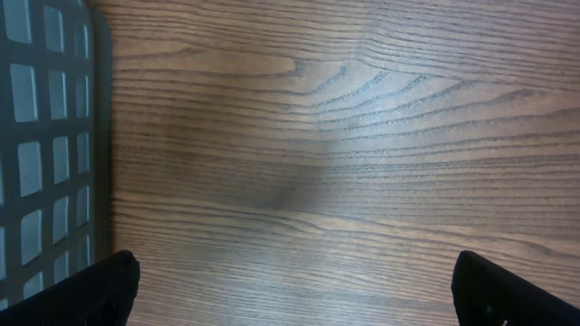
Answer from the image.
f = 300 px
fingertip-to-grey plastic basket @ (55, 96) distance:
15.8 cm
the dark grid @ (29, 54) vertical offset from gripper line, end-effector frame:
5.8 cm up
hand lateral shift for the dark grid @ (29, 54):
12.3 cm to the left
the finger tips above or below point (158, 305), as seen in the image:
above
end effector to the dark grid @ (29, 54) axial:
7.5 cm
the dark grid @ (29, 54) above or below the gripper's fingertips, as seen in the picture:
above
